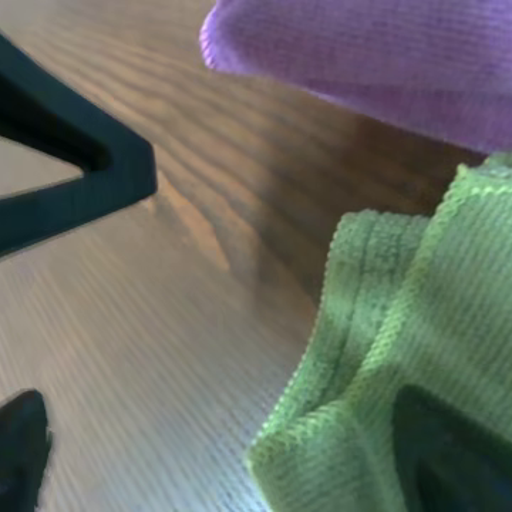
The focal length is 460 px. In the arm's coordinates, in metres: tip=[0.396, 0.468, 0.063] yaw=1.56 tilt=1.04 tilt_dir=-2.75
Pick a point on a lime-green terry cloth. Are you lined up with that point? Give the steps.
Lime-green terry cloth: pixel (495, 305)
Spot straight below the gripper: (283, 438)
Offset right in the image: about 0.055 m
Offset up in the image: about 0.023 m
Image right, in the arm's axes = (cos(yaw), sin(yaw)) = (cos(1.56), sin(1.56)) = (0.011, 1.000)
Image up, in the arm's axes = (-sin(yaw), cos(yaw)) = (-1.000, 0.011)
Move = offset right * image right + offset up * image up = 0.055 * (0.011, 1.000) + 0.023 * (-1.000, 0.011) = (-0.022, 0.055) m
New position = tip + move = (0.396, 0.468) + (-0.022, 0.055) = (0.374, 0.523) m
Length of the move = sqrt((-0.022)^2 + 0.055^2) = 0.059 m
Lined up (within 0.02 m)? 0.059 >= 0.02, so no
